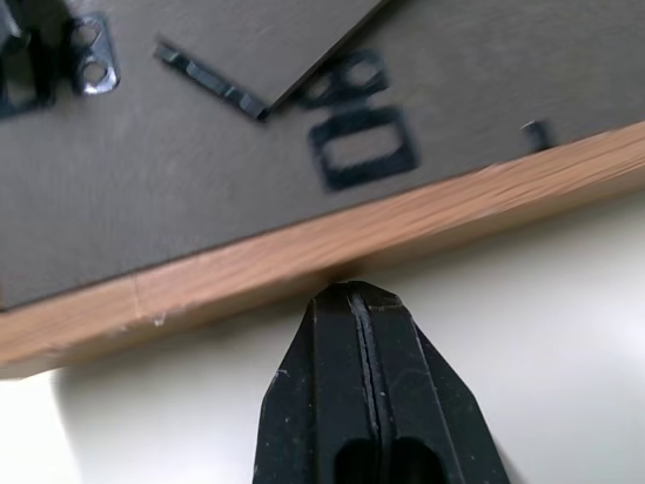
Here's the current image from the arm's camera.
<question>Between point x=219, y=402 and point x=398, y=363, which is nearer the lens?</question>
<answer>Point x=398, y=363</answer>
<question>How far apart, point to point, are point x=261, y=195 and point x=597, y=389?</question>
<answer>8 cm</answer>
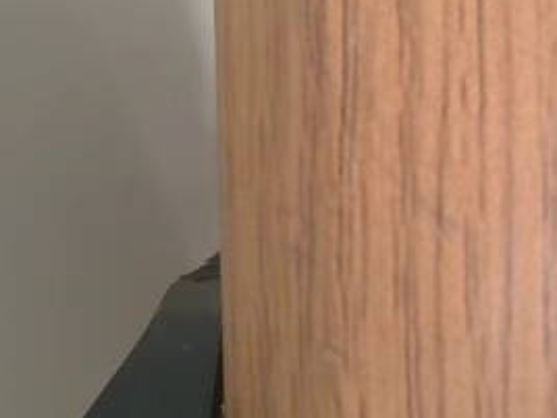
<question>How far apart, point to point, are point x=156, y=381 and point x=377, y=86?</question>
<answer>3 cm</answer>
